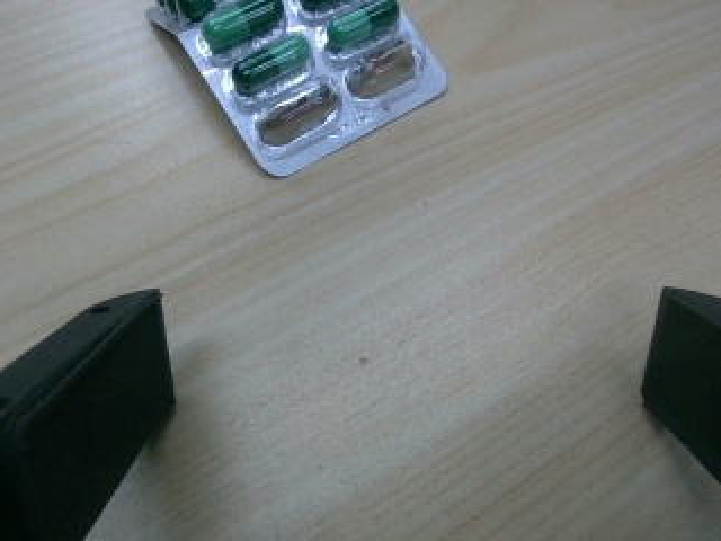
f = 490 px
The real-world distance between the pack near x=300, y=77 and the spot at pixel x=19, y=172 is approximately 2.9 inches.
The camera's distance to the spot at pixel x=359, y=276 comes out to 4.4 inches.
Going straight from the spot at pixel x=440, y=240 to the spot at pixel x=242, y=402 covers 2.2 inches.
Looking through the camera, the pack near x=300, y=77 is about 4.9 inches away.
